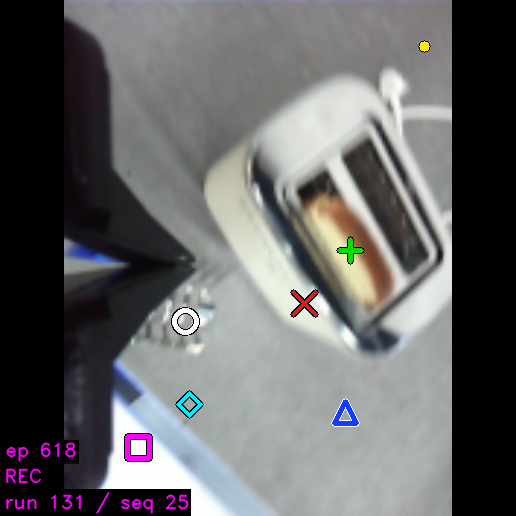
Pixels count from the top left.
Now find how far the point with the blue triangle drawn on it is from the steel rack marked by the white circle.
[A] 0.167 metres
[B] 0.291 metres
[B]

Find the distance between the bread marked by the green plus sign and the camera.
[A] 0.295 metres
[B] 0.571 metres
[A]

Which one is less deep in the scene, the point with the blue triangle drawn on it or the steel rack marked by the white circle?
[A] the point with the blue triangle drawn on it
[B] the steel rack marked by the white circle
[B]

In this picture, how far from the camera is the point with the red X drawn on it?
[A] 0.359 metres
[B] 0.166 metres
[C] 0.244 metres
[A]

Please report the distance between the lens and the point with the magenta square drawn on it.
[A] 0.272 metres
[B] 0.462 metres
[B]

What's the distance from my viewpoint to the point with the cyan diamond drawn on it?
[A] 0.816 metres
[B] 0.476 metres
[B]

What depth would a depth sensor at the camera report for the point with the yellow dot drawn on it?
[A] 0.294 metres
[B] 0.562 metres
[B]

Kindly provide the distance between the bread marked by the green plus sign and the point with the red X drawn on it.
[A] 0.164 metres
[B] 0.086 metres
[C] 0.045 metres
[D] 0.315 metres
[B]

